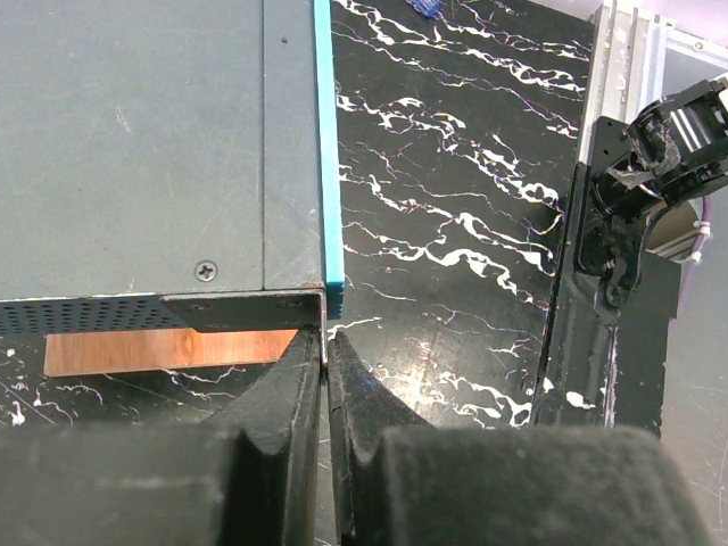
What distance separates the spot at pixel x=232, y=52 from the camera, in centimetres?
around 14.0 centimetres

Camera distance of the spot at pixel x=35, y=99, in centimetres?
around 12.9 centimetres

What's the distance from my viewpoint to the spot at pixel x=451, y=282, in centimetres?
around 48.6 centimetres

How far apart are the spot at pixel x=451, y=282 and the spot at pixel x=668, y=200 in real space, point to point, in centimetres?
around 20.8 centimetres

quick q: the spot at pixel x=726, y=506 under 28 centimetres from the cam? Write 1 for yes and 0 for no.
0

